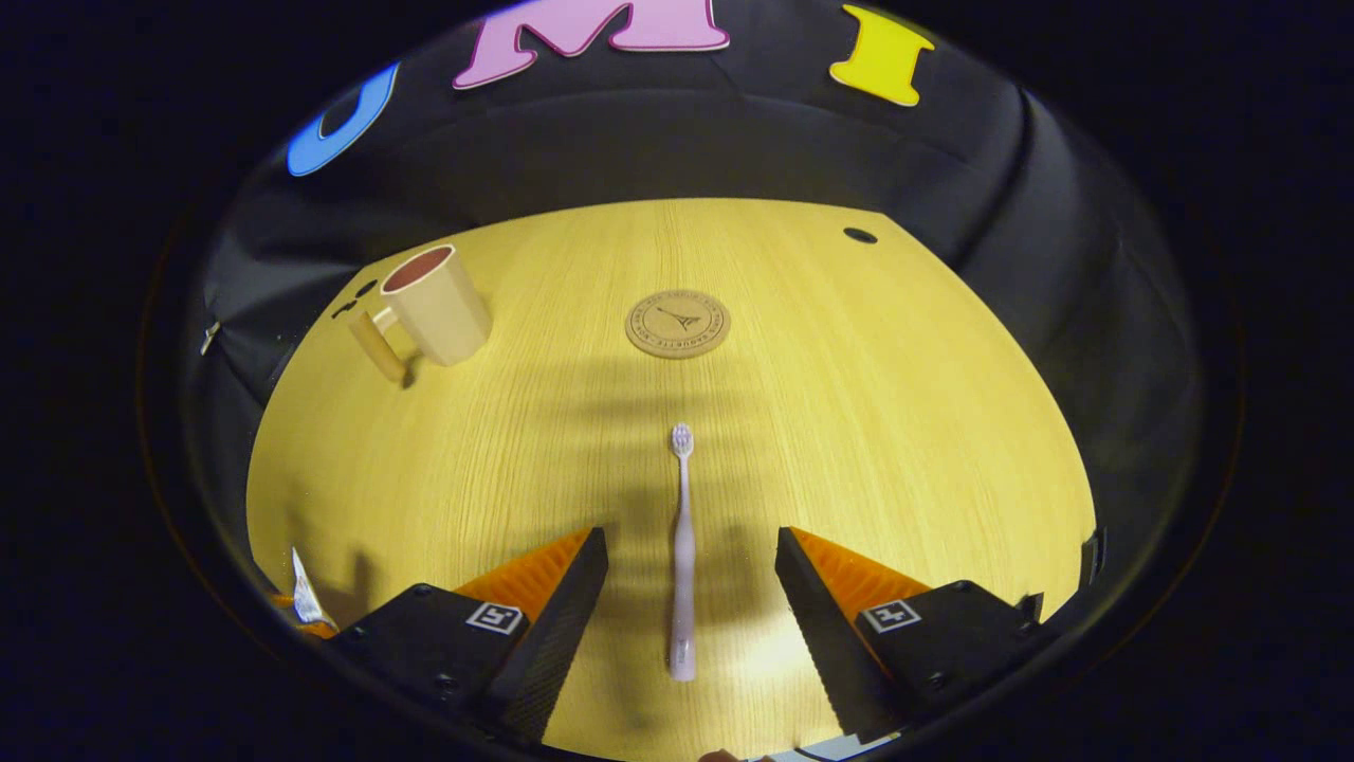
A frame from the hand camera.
the round brown coaster near (679, 319)_width: 9.2 cm
direct distance the round brown coaster near (679, 319)–the toothbrush near (683, 541): 21.3 cm
which farther the beige cup near (435, 305) vs the toothbrush near (683, 541): The beige cup
